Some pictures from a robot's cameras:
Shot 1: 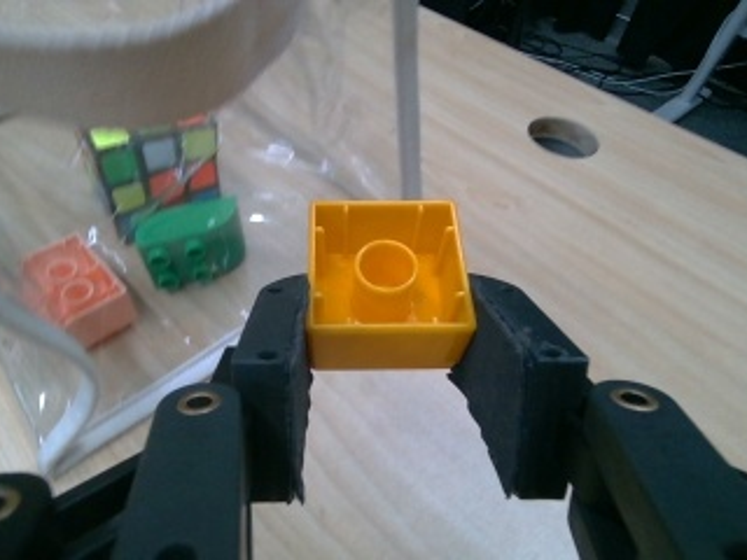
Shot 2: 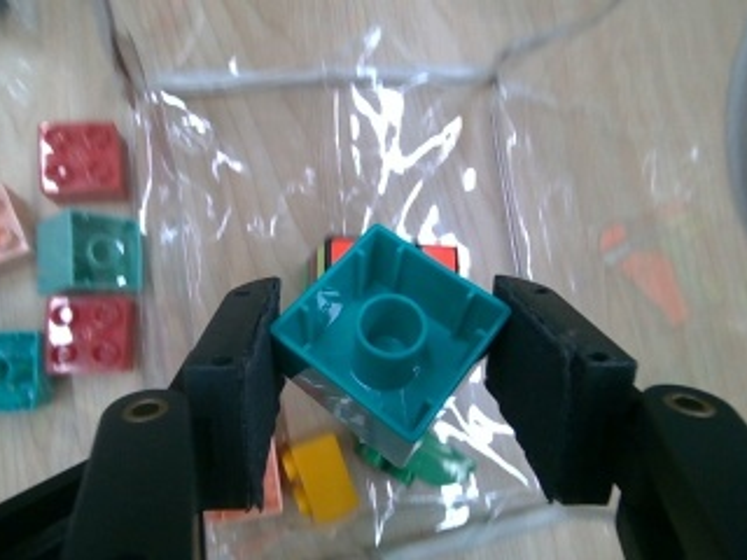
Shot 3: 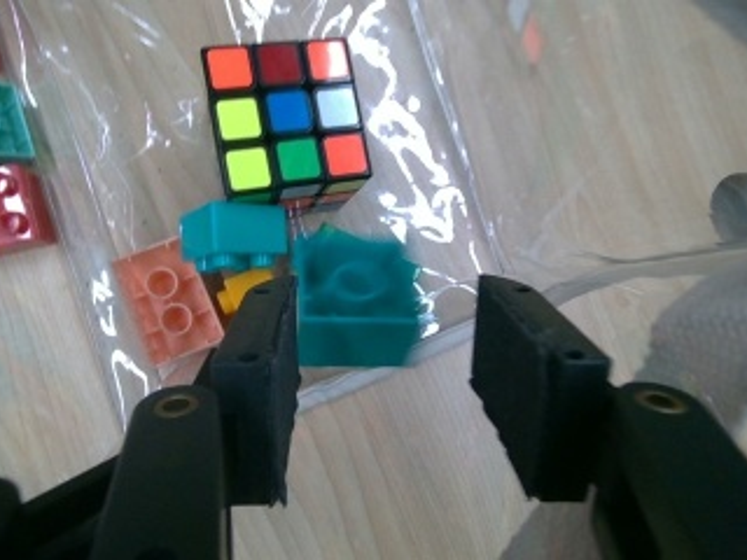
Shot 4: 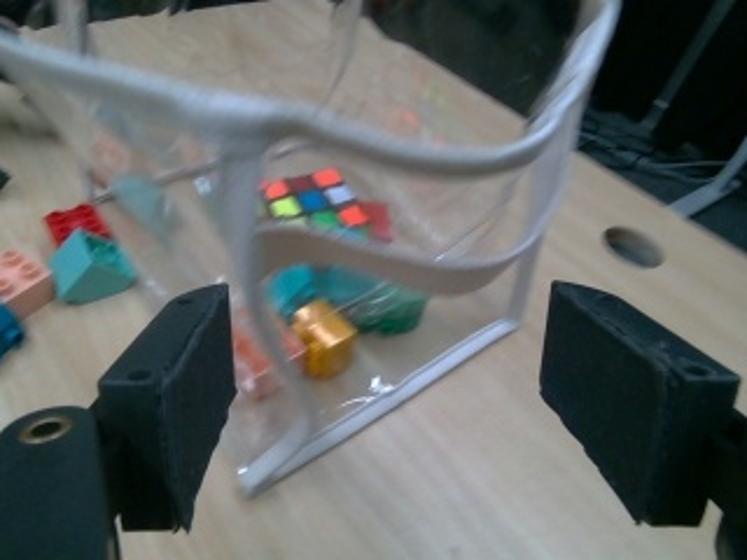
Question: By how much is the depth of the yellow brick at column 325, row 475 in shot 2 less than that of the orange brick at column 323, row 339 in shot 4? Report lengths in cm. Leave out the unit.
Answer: 6.2

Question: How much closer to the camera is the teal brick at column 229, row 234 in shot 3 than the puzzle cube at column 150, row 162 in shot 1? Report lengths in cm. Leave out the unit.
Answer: 4.6

